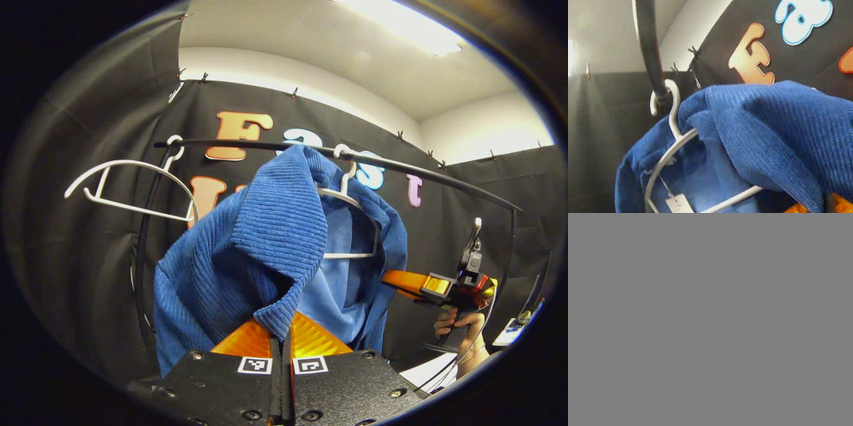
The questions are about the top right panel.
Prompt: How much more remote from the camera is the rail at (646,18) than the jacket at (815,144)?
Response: 0.057 m

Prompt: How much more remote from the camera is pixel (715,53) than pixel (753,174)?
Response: 0.880 m

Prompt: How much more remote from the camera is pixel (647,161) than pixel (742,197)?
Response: 0.084 m

